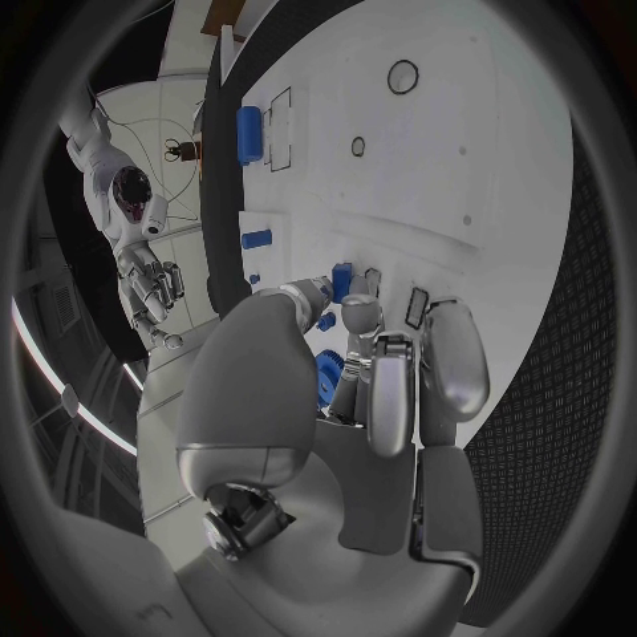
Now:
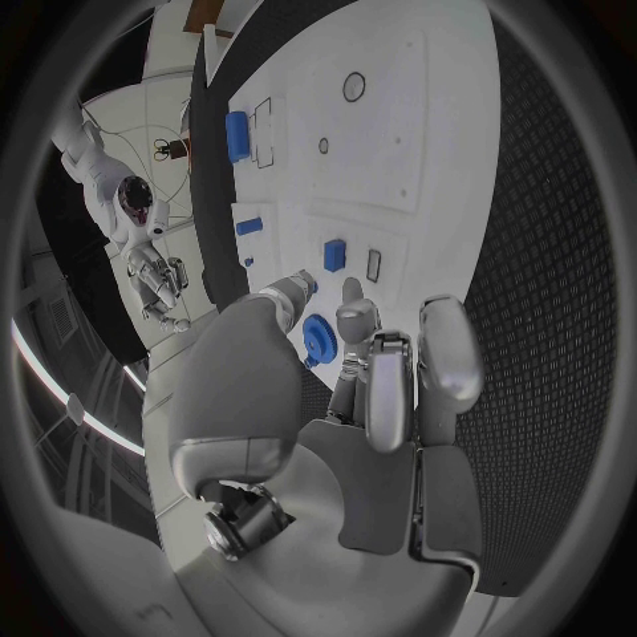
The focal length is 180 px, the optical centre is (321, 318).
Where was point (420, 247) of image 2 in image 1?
[478, 291]
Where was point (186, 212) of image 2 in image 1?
[191, 215]
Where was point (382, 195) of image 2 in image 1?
[438, 219]
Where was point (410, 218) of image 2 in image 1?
[470, 253]
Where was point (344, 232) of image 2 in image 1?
[379, 260]
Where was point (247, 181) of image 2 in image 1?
[257, 186]
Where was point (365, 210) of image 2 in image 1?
[410, 234]
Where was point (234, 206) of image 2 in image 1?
[241, 214]
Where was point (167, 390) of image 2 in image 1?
[165, 394]
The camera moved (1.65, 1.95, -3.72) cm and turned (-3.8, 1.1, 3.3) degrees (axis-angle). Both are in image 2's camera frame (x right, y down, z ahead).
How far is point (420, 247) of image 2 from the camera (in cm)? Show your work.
Same point in image 1: (478, 291)
Lens distortion: too large to triangulate
Depth: about 12.1 cm
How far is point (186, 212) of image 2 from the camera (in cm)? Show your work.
Same point in image 1: (191, 215)
Lens distortion: too large to triangulate
Depth: about 115.9 cm
